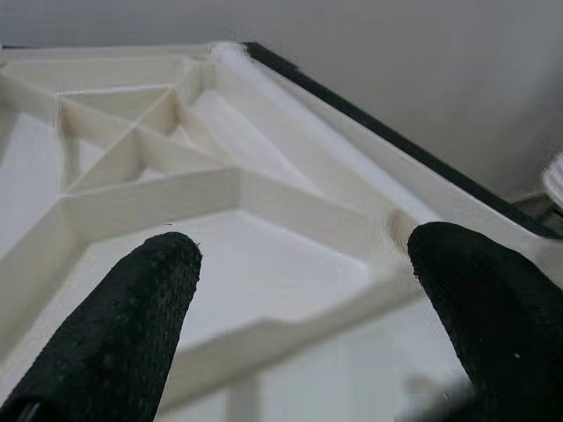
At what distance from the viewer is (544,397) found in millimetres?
57

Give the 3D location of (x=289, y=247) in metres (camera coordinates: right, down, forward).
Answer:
(0.004, 0.023, 0.214)

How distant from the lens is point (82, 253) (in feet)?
0.639

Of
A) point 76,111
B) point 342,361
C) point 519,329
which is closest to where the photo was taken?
point 519,329

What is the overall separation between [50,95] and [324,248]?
26.6 centimetres

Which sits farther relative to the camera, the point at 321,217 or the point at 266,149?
the point at 266,149

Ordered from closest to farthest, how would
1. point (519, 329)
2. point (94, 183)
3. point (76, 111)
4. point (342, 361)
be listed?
1. point (519, 329)
2. point (342, 361)
3. point (94, 183)
4. point (76, 111)

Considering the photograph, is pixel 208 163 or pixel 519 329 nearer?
pixel 519 329

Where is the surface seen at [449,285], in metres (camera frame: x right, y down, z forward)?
(0.038, 0.018, 0.082)

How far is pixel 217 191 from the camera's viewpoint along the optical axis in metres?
0.233

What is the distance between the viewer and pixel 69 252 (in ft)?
0.616

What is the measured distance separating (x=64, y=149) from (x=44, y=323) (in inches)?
6.10

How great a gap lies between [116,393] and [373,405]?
0.383 ft

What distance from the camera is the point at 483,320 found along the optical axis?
0.233ft

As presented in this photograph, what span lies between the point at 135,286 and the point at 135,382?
0.056 feet

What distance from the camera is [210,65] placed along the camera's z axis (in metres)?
0.415

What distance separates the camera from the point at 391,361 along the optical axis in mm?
154

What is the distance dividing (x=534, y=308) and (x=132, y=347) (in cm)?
7.0

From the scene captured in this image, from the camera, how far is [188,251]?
0.094 m

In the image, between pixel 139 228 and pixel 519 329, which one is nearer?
pixel 519 329

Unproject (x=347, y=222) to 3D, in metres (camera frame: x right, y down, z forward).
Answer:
(0.038, 0.008, 0.208)

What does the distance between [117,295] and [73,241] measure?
0.491 feet

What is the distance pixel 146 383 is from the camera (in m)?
0.066
